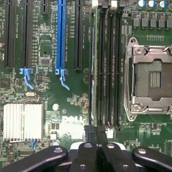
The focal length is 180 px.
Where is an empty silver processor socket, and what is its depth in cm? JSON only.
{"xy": [155, 76], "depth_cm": 21.9}
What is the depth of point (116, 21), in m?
0.218
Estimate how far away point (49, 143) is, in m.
0.216
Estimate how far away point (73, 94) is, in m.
0.218
